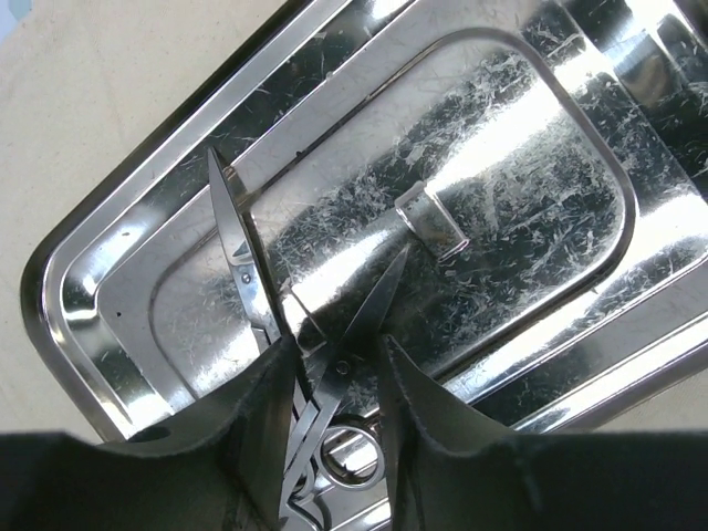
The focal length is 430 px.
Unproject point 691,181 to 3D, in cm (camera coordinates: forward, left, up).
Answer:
(12.7, -9.9, 2.6)

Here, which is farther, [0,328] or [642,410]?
[0,328]

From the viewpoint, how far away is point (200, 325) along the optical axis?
165 mm

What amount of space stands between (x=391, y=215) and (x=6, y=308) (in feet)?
0.560

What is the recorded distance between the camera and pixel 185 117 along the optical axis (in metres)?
0.152

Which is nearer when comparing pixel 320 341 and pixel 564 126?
pixel 564 126

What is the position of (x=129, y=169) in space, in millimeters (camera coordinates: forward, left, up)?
(159, 86, 37)

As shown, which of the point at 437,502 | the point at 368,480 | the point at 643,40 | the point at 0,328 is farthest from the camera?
the point at 0,328

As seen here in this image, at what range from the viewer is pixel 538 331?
0.141 metres

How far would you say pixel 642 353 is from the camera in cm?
13.6

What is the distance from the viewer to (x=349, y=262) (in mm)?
150

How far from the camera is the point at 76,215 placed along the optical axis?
0.166 metres

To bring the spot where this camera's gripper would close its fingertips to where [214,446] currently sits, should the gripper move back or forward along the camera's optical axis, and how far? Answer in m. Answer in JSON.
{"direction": "back", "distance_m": 0.086}

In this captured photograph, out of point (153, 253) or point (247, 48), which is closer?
point (247, 48)

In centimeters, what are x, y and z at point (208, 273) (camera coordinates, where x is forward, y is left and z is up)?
(16.1, 5.7, -0.2)

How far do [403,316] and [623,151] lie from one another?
0.281ft

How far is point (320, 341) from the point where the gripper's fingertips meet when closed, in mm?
10

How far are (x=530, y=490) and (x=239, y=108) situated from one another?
0.149 meters

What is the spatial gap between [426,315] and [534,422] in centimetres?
5.1

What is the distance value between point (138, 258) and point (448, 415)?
13.7cm

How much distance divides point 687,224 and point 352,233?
0.340ft

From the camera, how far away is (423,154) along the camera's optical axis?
0.141 meters

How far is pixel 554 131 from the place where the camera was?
0.132 m

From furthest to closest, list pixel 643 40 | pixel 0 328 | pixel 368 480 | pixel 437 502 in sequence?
pixel 0 328
pixel 368 480
pixel 643 40
pixel 437 502

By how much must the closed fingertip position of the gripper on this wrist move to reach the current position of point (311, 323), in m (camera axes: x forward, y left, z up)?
(0.007, 0.010, 0.005)

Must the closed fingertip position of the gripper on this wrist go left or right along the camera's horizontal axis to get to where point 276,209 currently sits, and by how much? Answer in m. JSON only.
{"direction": "left", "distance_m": 0.022}

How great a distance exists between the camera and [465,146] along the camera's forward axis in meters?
0.138
